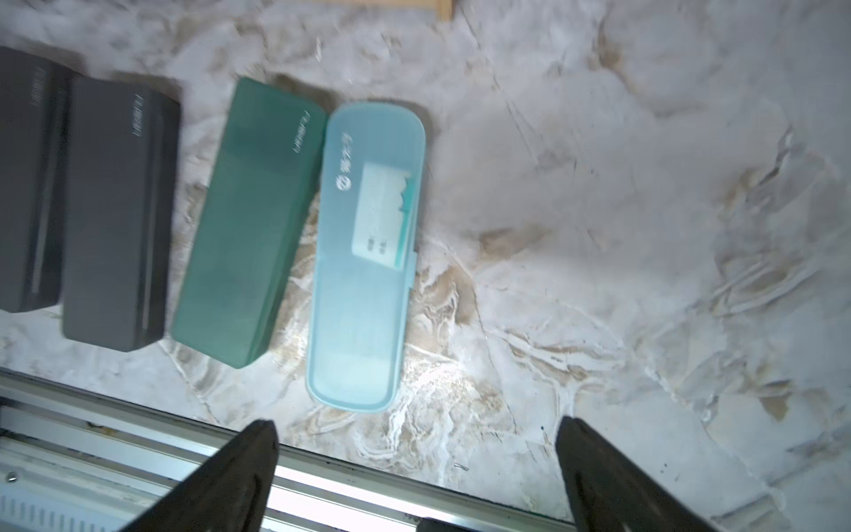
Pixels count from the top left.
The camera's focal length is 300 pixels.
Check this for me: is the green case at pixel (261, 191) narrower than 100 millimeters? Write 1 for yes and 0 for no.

1

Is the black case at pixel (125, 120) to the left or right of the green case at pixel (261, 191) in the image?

left

